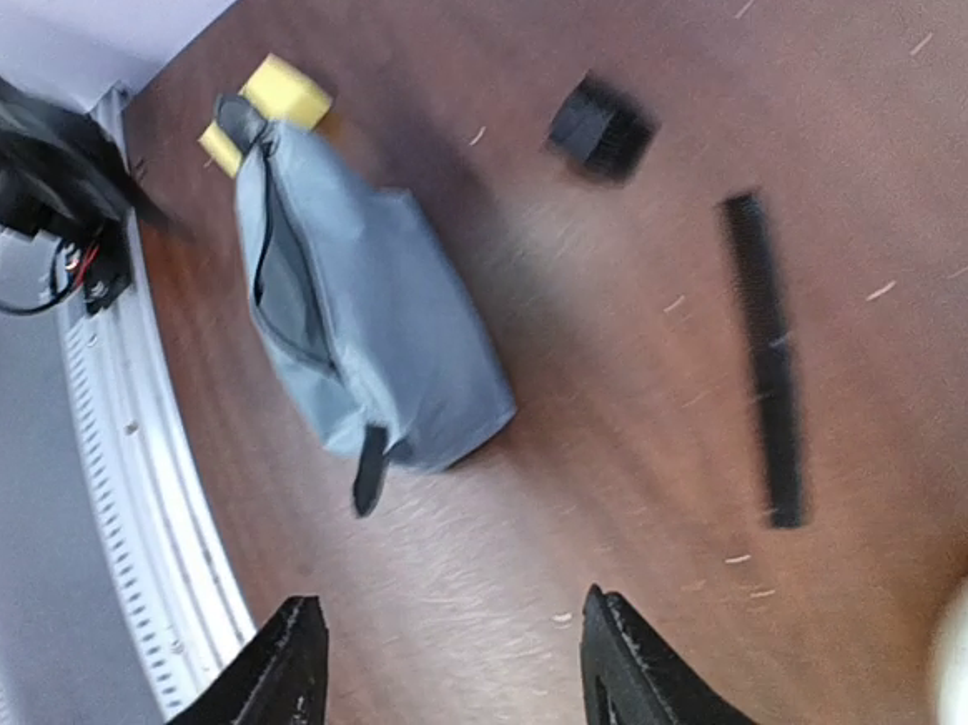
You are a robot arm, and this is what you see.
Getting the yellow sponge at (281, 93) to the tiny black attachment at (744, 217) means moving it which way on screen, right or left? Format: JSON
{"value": "right"}
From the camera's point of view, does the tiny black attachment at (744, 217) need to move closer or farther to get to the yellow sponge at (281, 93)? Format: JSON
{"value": "farther"}
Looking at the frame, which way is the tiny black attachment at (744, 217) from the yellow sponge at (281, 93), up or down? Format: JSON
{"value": "down"}
